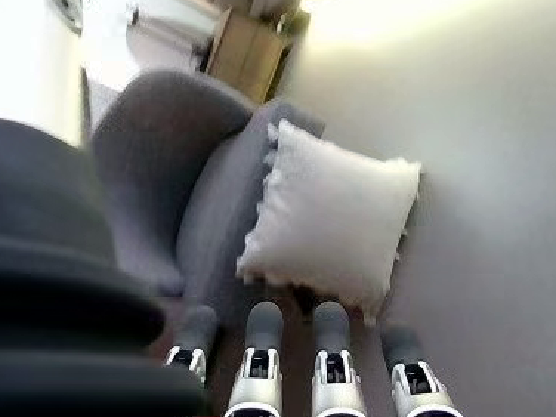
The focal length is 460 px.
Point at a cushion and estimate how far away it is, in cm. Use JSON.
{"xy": [326, 234], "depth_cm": 113.4}
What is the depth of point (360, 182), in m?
1.17
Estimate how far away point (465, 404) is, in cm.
88.5
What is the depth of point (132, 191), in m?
1.70
